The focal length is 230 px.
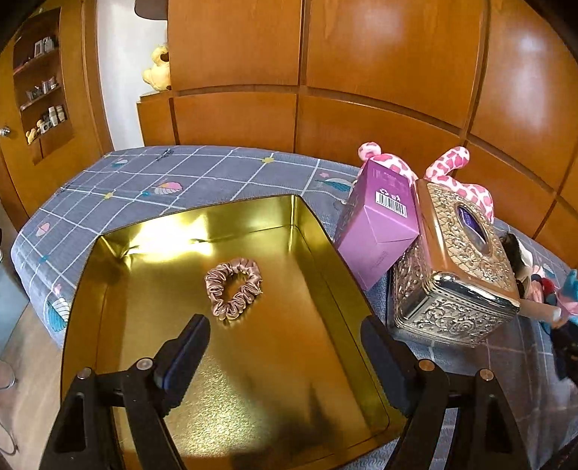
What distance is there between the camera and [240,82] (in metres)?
0.470

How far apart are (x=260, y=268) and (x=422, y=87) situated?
48.0 centimetres

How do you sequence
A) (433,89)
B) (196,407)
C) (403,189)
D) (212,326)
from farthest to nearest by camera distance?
(433,89) → (403,189) → (212,326) → (196,407)

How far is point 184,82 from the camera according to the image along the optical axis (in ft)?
1.642

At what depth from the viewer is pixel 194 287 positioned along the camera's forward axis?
0.241 m

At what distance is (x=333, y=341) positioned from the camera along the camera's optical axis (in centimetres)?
20.2

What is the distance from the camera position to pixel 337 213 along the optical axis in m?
0.354

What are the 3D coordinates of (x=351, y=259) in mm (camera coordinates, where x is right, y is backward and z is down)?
(64, -228, 24)

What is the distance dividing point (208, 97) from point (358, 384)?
2.200 ft

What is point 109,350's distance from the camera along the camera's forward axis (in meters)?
0.169

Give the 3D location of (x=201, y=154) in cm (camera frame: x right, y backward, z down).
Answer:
(-21.7, -52.9, -20.5)

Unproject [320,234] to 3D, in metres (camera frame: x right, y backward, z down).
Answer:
(0.034, -0.245, 0.000)

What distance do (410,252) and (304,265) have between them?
12.3 centimetres

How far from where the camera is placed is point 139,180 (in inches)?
17.61

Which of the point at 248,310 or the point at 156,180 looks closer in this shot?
the point at 248,310

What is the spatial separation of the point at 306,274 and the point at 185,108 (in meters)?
0.602

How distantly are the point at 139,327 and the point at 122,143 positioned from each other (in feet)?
6.093

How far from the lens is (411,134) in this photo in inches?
16.91

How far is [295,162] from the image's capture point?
48.5 centimetres

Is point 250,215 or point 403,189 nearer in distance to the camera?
point 403,189

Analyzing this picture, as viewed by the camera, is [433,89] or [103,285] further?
[433,89]

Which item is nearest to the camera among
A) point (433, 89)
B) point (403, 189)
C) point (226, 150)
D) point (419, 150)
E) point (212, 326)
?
point (212, 326)

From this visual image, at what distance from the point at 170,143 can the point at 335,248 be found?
0.691 metres
